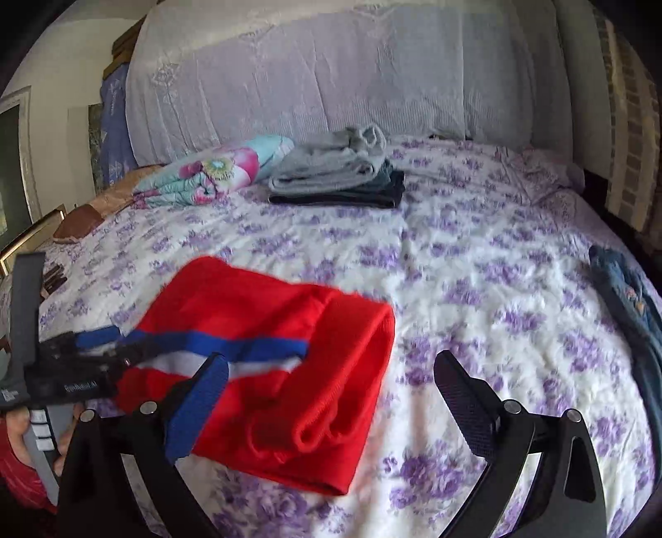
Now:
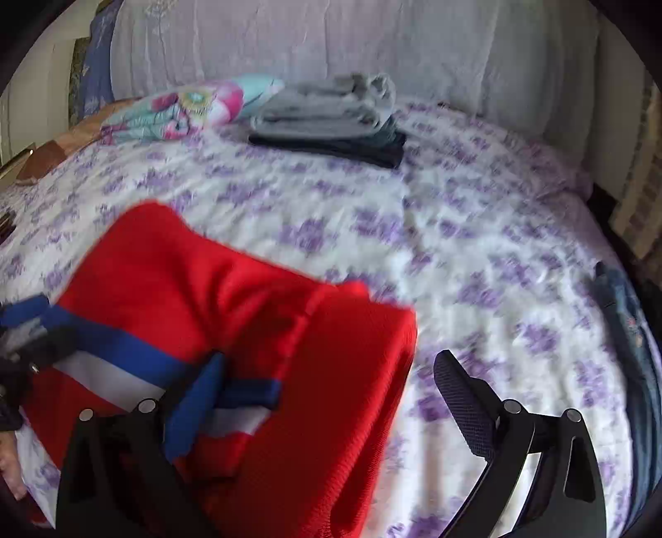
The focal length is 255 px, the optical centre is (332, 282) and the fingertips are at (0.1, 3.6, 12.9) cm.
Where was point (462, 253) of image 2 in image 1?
[450, 266]
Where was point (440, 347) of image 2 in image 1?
[426, 338]
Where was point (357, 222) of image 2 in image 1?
[360, 256]
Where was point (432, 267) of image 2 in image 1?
[422, 281]
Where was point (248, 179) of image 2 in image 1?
[274, 234]
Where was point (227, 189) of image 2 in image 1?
[259, 243]
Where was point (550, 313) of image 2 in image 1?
[534, 300]
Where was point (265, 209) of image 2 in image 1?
[290, 256]
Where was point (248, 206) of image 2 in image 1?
[277, 255]
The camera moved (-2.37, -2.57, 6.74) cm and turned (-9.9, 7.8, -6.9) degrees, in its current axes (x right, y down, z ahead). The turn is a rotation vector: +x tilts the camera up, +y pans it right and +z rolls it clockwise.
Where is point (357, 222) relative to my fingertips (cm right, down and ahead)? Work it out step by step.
In image 1: (360, 256)
Lens distortion: small
With the camera's turn undone = (360, 256) rotated by (9.9, -7.8, 6.9) degrees = (331, 212)
Parallax in x = 331 - 357 = -26 px
Pixels from centre = 331 - 332 = -1 px
Depth = (focal length × move right - pixels from centre × move ahead) / parallax = (255 × (-2.37) - (-1) × 6.74) / (-26) = (-604.35 - (-6.74)) / (-26) = -597.61 / (-26) = 23.0 cm
Right of the camera ≈ 2.3 cm
Down from the camera ≈ -5.6 cm
Offset = (right, down, depth) - fingertips = (2.3, -5.6, 23.0) - (0.1, 3.6, 12.9) = (2.2, -9.2, 10.1) cm
Would the fingertips close on that exact spot? no
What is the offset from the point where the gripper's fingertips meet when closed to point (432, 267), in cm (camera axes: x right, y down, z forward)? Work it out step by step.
In image 1: (422, 281)
Lens distortion: small
With the camera's turn undone = (422, 281) rotated by (9.9, -7.8, 6.9) degrees = (387, 246)
Parallax in x = 387 - 432 = -45 px
Pixels from centre = 387 - 332 = 55 px
Depth = (focal length × move right - pixels from centre × move ahead) / parallax = (255 × (-2.37) - 55 × 6.74) / (-45) = (-604.35 - 370.7) / (-45) = -975.05 / (-45) = 21.7 cm
Right of the camera ≈ 9.0 cm
Down from the camera ≈ -1.3 cm
Offset = (right, down, depth) - fingertips = (9.0, -1.3, 21.7) - (0.1, 3.6, 12.9) = (8.9, -4.9, 8.8) cm
Would the fingertips close on that exact spot? no
